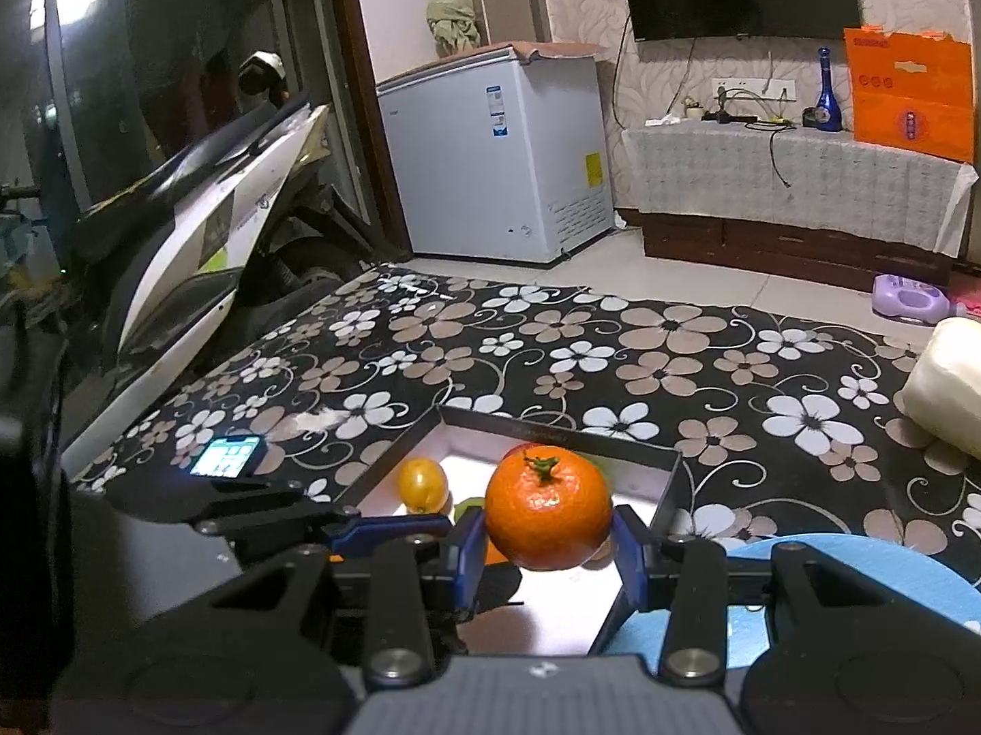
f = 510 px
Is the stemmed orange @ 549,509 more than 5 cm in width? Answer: No.
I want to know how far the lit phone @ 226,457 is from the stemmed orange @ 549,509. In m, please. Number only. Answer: 0.387
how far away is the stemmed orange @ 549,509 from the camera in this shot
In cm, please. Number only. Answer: 13.2
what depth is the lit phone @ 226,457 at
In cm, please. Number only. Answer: 38.9
